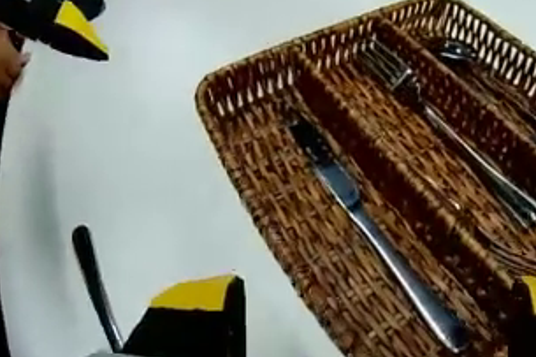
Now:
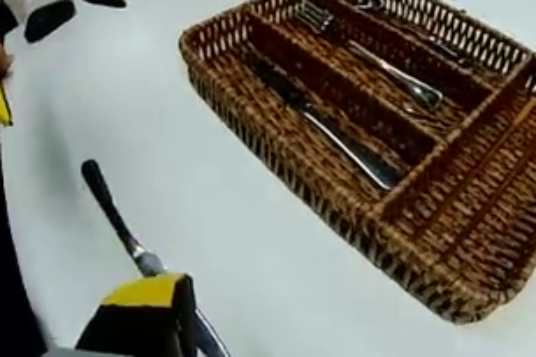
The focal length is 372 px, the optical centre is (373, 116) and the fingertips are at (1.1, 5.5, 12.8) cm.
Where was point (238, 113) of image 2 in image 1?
[264, 204]
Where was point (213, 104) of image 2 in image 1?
[235, 182]
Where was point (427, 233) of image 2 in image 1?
out of view
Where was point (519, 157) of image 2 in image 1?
out of view
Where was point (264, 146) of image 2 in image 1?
[294, 260]
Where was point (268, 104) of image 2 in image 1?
[307, 196]
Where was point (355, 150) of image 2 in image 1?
[416, 285]
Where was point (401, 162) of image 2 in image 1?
[476, 310]
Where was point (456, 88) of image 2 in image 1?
out of view
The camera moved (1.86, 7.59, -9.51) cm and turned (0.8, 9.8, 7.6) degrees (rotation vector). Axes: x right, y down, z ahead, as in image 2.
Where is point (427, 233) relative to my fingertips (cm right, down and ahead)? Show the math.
In image 1: out of view, so can't triangulate
Depth ~ 26.0 cm
Right of the camera ~ 3.9 cm
Down from the camera ~ 8.5 cm
Offset = (right, down, depth) - fingertips = (3.9, 8.5, 26.0) - (1.1, 5.5, 12.8) = (2.8, 3.0, 13.2) cm
If I closed now, would that point be between the fingertips? no
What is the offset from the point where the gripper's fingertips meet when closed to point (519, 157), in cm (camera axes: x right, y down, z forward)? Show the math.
In image 1: out of view, so can't triangulate
Depth ~ 31.6 cm
Right of the camera ~ 13.1 cm
Down from the camera ~ 3.7 cm
Offset = (right, down, depth) - fingertips = (13.1, 3.7, 31.6) - (1.1, 5.5, 12.8) = (12.0, -1.8, 18.8) cm
If I closed now, would that point be between the fingertips? no
